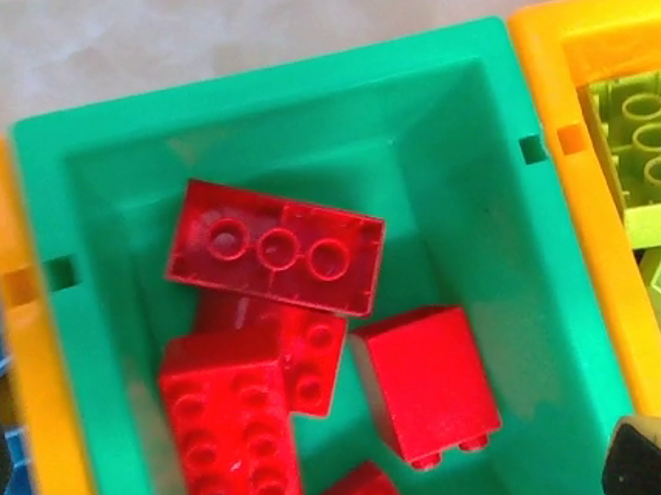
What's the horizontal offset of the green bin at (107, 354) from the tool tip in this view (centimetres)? Left: 4.1cm.
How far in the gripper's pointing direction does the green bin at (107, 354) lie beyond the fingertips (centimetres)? 3.4cm.
